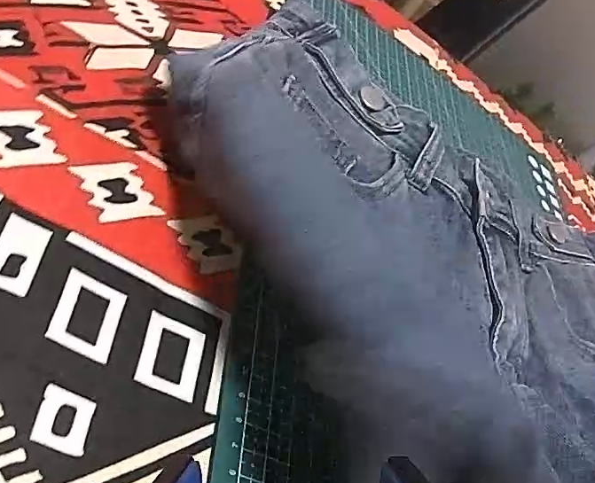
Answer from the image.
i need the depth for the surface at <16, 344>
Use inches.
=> 7.5 in
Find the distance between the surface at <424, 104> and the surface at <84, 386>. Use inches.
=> 13.9 in
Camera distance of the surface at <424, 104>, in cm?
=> 47.6 cm
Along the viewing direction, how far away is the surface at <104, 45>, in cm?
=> 29.2 cm
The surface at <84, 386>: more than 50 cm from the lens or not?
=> No
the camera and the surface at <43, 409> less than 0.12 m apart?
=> No
